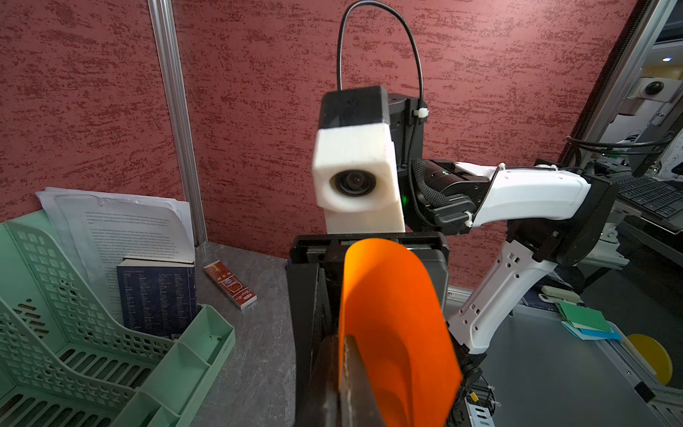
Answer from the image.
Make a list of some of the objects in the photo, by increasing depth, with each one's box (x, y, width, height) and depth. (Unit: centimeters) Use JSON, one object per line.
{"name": "white paper sheet", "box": [52, 193, 143, 129], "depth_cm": 44.9}
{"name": "dark blue book", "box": [117, 259, 83, 79], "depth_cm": 47.1}
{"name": "red box", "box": [204, 260, 52, 49], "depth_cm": 64.2}
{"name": "green notepad", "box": [557, 301, 54, 31], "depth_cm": 70.0}

